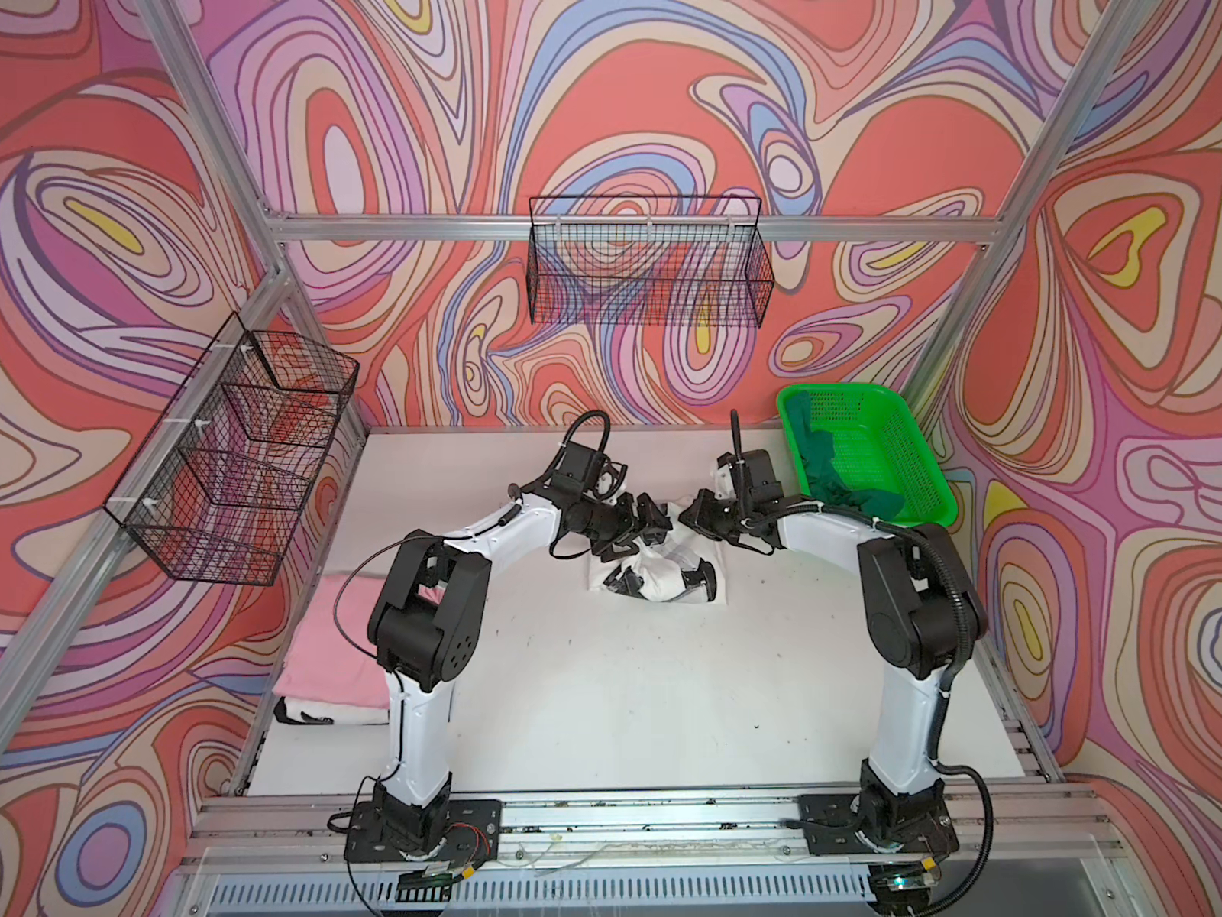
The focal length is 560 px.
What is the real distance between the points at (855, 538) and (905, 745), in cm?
23.2
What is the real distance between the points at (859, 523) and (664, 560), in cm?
41.4
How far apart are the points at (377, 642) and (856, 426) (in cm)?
107.4
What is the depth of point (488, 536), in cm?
59.8
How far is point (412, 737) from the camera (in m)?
0.587
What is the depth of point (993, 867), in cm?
70.0
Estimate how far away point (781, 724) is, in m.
0.844
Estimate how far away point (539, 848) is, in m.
0.738
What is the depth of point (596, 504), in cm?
84.5
